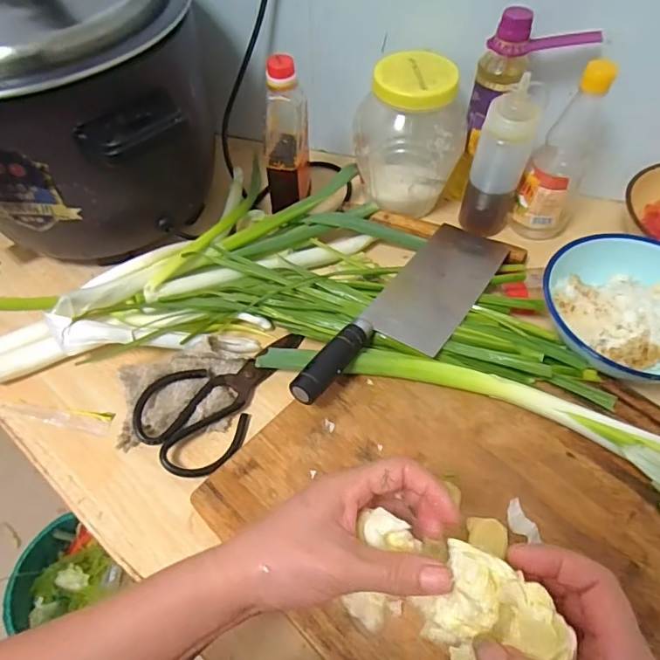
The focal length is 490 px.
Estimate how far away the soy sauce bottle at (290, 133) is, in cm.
57.7
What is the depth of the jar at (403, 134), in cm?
58.6
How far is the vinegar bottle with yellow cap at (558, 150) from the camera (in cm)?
56.2
